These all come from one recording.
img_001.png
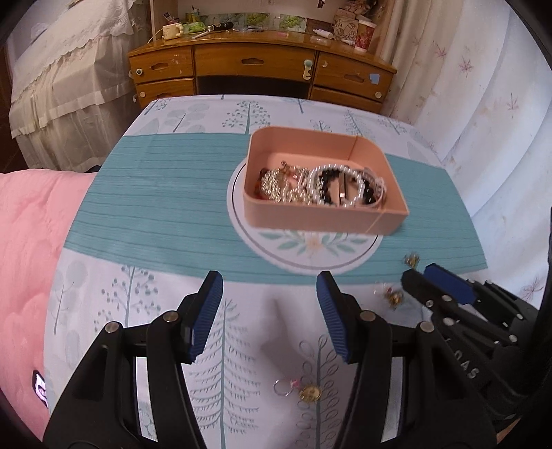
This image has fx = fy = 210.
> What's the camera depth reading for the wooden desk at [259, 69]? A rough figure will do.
71cm.
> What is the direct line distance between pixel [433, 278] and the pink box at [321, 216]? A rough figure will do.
12cm.
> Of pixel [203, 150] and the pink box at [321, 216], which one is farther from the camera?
Pixel [203, 150].
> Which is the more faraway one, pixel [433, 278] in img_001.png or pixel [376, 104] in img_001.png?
Pixel [376, 104] in img_001.png.
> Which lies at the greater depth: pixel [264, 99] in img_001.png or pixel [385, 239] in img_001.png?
Pixel [264, 99] in img_001.png.
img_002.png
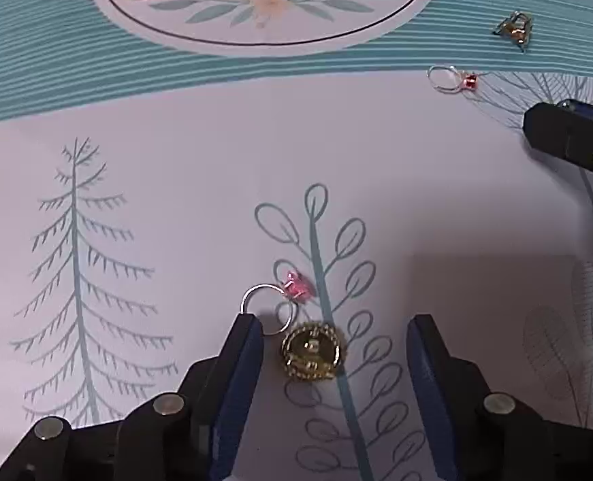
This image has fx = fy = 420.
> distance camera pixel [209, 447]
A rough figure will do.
7cm.
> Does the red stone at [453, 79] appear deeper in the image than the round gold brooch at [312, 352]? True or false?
True.
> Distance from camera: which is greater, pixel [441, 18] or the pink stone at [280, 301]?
Pixel [441, 18].
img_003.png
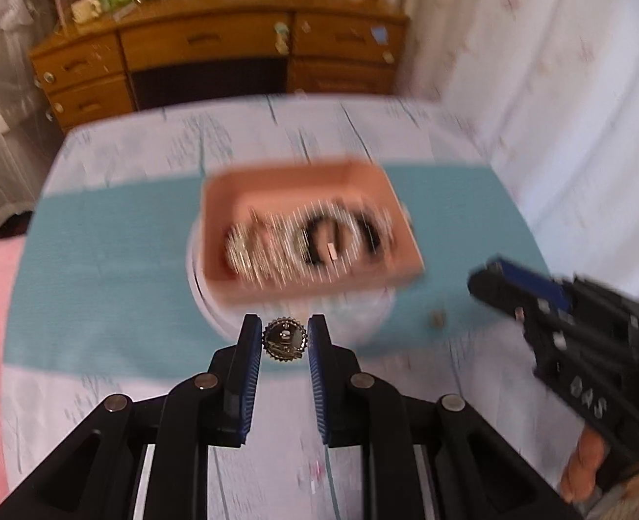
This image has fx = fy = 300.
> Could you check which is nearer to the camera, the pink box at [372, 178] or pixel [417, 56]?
The pink box at [372, 178].
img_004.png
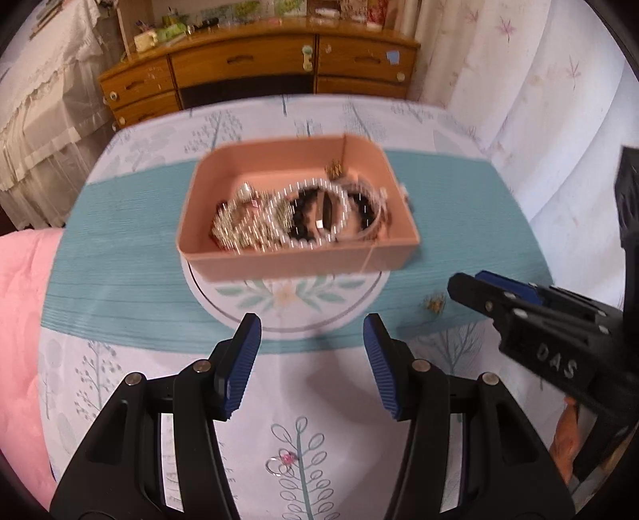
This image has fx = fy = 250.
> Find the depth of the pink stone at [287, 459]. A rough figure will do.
13cm.
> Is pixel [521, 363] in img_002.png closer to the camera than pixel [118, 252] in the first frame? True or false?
True.
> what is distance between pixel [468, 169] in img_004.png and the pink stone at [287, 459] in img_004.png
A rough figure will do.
40cm.
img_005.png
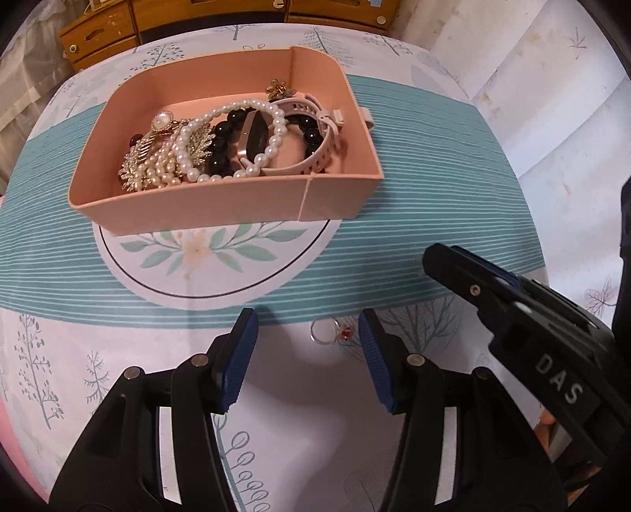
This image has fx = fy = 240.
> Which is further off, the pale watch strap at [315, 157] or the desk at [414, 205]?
The desk.
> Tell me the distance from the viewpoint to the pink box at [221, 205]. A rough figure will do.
12cm.
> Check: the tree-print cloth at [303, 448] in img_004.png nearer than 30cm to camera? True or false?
True.
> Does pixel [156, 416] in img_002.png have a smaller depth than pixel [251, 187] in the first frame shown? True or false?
True.
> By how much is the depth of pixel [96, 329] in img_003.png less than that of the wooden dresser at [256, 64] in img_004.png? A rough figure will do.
41cm.
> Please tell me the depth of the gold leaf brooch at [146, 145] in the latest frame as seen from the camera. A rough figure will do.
13cm.
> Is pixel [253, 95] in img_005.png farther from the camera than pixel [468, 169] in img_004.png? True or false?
False.
